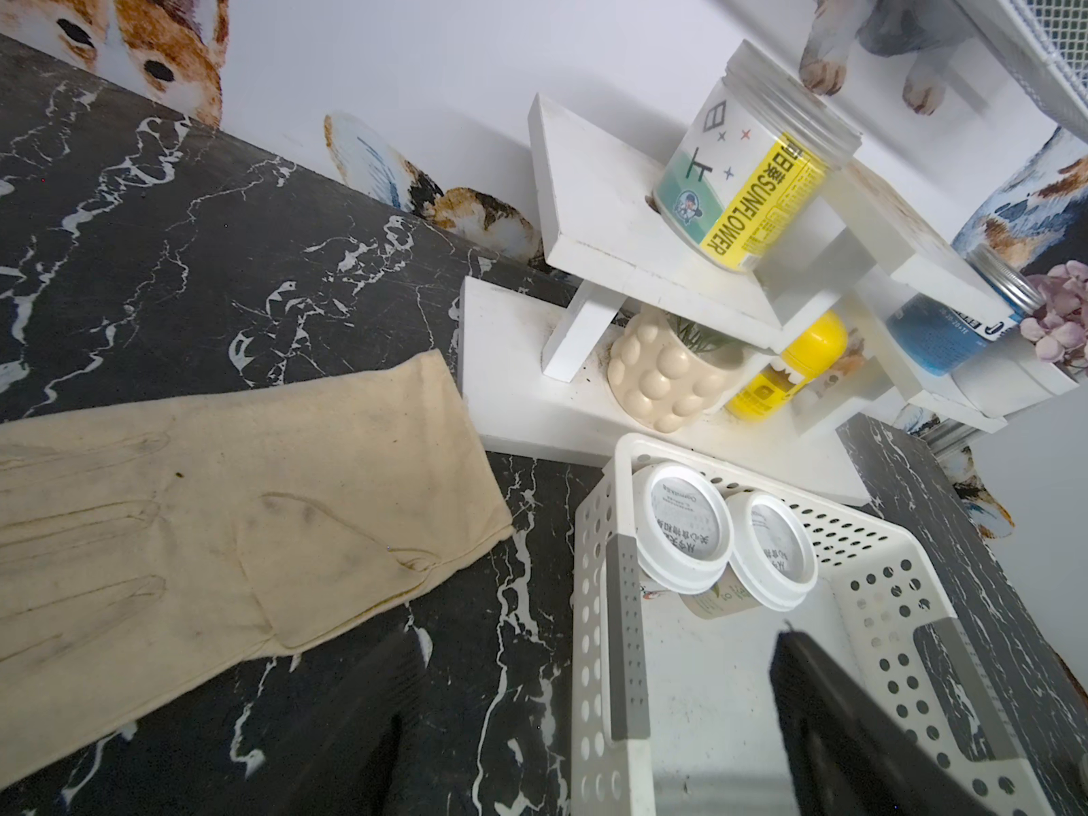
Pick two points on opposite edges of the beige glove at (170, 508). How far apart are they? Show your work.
Real size: about 12.4 cm
Opposite edges: (123, 405), (239, 661)
Size in the image = sqrt((239 - 123)^2 + (661 - 405)^2) = 281 px
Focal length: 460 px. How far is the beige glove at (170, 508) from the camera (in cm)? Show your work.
Depth = focal length * real size / size in the image = 460 * 12.4 / 281 = 20.3 cm
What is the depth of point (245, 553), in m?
0.20
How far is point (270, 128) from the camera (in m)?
0.38
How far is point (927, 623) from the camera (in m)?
0.36
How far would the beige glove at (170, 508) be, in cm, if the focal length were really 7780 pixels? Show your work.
Depth = focal length * real size / size in the image = 7780 * 12.4 / 281 = 343.3 cm
